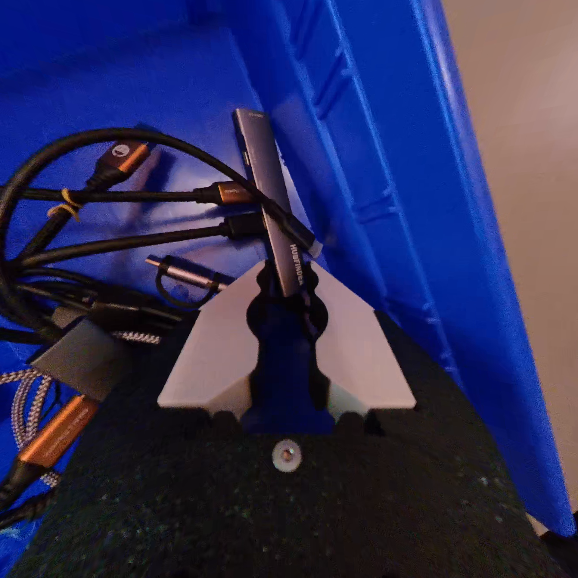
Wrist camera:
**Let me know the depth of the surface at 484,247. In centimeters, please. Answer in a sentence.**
The distance between the lens and the surface at 484,247 is 6.6 cm.

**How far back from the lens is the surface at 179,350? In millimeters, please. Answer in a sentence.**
The estimated depth of the surface at 179,350 from the camera is 78 mm.

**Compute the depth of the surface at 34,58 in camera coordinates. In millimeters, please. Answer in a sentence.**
The estimated depth of the surface at 34,58 from the camera is 116 mm.

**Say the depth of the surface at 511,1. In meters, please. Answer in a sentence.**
Along the camera's viewing axis, the surface at 511,1 is 0.166 m out.

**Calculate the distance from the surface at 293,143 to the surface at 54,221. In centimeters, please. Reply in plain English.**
Straight-line distance, the surface at 293,143 to the surface at 54,221: 11.3 cm.

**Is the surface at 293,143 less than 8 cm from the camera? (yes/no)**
no

